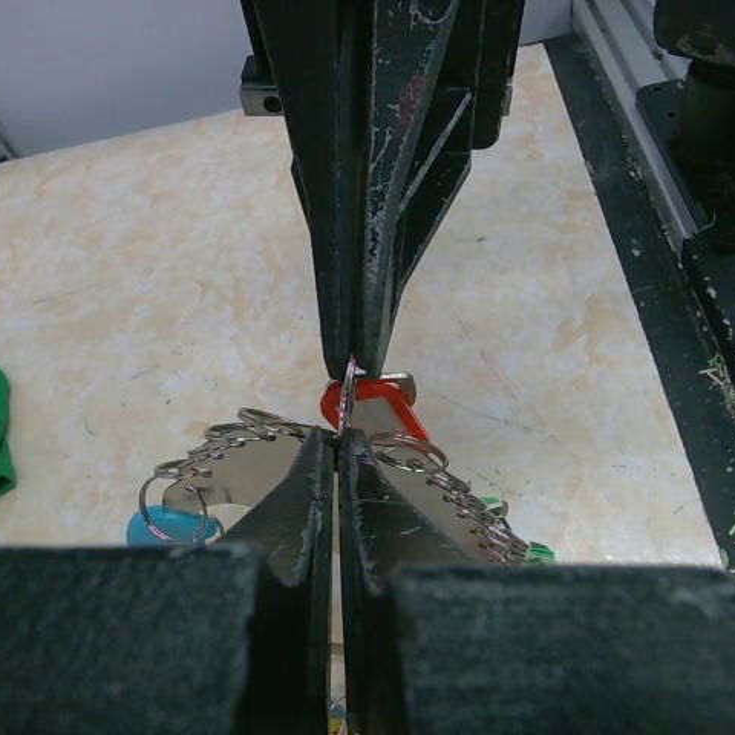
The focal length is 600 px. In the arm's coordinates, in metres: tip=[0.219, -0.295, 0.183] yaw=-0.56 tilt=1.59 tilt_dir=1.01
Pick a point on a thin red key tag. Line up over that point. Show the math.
Thin red key tag: pixel (383, 398)
Going straight down, the gripper lands at: (456, 643)
Gap right in the image ≈ 0.011 m, after correcting for the viewing angle (in raw pixels, the point is left of the landing spot)
Gap up in the image ≈ 0.014 m
Image right, in the arm's axes = (cos(yaw), sin(yaw)) = (cos(-0.56), sin(-0.56)) = (0.847, -0.531)
Image up, in the arm's axes = (-sin(yaw), cos(yaw)) = (0.531, 0.847)
Move = gap right × image right + gap up × image up = 0.011 × (0.847, -0.531) + 0.014 × (0.531, 0.847) = (0.017, 0.006) m
Target = tip + move = (0.219, -0.295) + (0.017, 0.006) = (0.236, -0.289) m
Distance to move = √(0.017² + 0.006²) = 0.018 m
Lined up already (within 0.02 m)? 0.018 < 0.02, so yes
